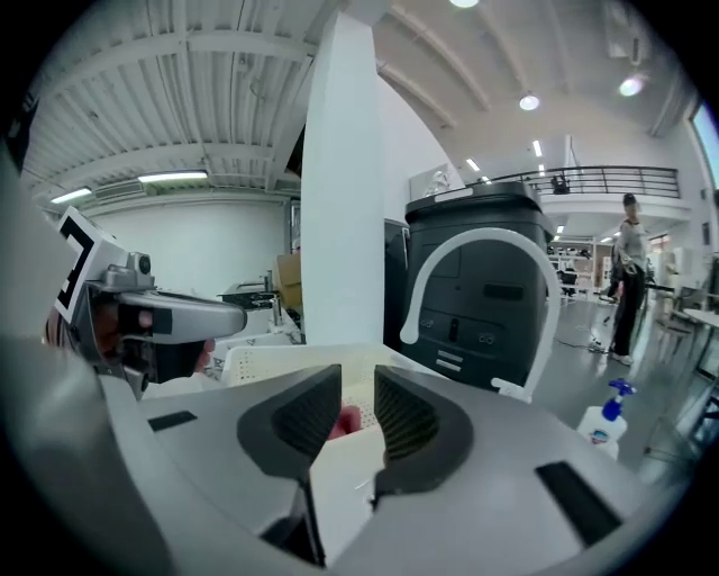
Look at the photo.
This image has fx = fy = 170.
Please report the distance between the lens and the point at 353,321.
0.551 m from the camera.
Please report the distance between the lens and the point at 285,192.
3.184 m from the camera.
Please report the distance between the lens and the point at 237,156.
1.800 m from the camera.
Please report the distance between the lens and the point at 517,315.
0.400 m from the camera.
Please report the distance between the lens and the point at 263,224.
3.333 m from the camera.
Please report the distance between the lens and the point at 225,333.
0.119 m from the camera.
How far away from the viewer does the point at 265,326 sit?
Somewhere near 0.970 m.
